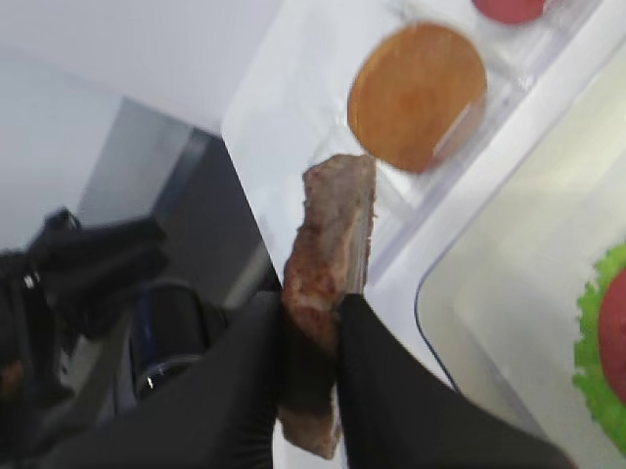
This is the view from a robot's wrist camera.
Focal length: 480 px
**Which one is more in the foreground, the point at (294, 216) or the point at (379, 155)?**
I'd say the point at (379, 155).

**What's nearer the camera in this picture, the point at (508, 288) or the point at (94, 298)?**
Closer: the point at (508, 288)

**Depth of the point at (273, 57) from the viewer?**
Close to 26.1 inches.

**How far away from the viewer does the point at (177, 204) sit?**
Around 33.4 inches.

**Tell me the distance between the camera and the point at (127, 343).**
Its depth is about 14.9 inches.

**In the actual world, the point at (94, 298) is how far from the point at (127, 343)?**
My estimate is 2.4 inches.

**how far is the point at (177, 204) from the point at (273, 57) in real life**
Roughly 13.0 inches.

